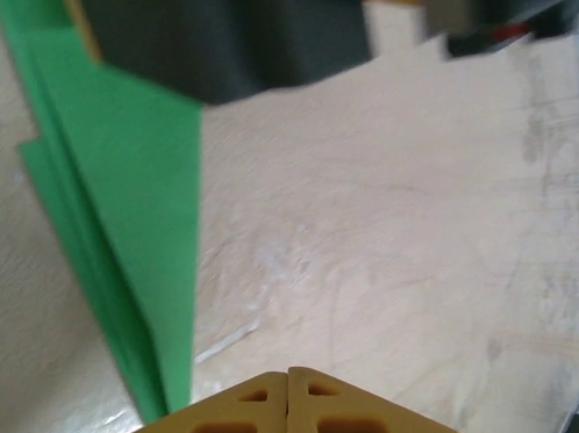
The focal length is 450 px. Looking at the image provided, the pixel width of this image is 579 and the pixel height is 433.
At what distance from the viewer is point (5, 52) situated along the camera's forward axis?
3.72 inches

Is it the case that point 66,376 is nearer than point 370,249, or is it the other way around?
point 66,376

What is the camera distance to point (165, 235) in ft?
0.393

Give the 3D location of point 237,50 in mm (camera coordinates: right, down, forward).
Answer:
(-8, -24, 66)

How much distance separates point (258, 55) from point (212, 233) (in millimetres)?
74

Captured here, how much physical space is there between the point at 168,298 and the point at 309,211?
0.208ft

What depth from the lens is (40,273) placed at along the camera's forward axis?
0.319ft

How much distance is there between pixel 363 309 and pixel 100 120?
0.123m

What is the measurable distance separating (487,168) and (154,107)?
0.236 m

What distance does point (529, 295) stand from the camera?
34.1 centimetres

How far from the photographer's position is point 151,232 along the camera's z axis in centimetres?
11.7

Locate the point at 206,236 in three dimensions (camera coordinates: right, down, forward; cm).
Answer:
(-2.4, 0.6, 13.0)

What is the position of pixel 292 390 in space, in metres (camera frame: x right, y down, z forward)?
(0.001, 0.031, 0.080)

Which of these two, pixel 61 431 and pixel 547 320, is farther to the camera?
pixel 547 320

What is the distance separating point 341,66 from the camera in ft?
0.225

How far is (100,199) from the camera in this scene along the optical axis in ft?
0.352

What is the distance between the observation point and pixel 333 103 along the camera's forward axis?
0.579ft

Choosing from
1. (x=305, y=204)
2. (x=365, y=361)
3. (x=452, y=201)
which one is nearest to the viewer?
(x=305, y=204)

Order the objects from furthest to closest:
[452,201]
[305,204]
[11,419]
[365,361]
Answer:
[452,201], [365,361], [305,204], [11,419]

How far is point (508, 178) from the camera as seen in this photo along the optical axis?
32.0 cm

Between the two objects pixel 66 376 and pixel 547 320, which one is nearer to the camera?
pixel 66 376

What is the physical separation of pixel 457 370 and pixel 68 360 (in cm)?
20.9

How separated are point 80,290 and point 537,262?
0.357 m
